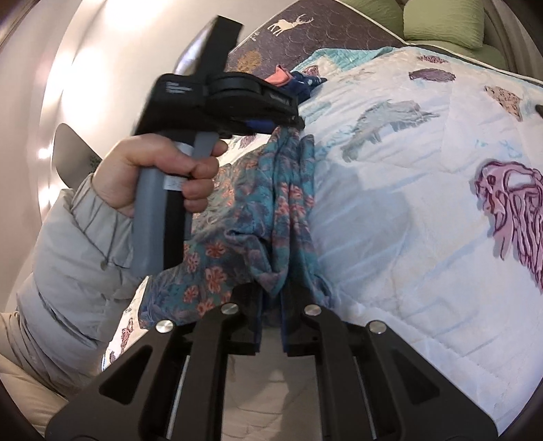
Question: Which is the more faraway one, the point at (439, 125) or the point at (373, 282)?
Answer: point at (439, 125)

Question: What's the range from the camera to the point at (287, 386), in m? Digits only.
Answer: 0.089

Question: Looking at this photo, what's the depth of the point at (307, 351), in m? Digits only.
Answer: 0.066

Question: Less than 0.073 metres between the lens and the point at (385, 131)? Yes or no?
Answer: No.

